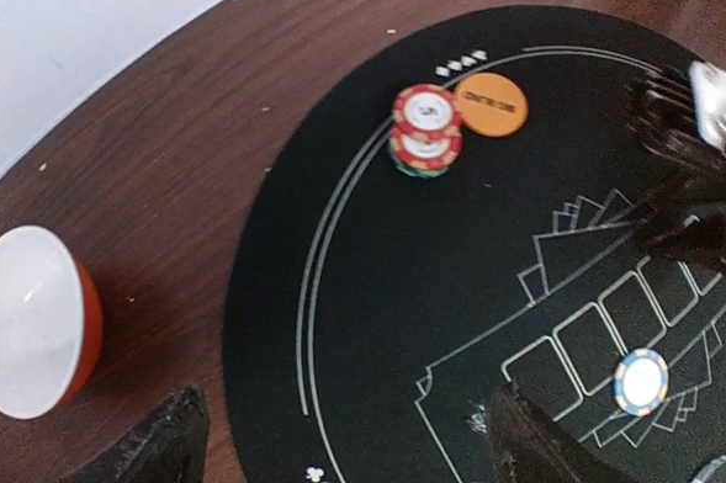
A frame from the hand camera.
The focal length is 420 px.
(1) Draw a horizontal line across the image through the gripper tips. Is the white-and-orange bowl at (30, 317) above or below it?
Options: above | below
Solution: above
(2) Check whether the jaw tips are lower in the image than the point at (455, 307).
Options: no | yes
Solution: yes
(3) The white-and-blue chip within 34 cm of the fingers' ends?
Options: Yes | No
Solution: Yes
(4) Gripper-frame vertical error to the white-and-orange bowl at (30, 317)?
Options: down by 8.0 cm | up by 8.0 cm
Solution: down by 8.0 cm
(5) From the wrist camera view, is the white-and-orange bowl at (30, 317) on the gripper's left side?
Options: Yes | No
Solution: Yes
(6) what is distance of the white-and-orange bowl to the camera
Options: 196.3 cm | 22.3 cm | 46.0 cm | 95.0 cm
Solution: 22.3 cm
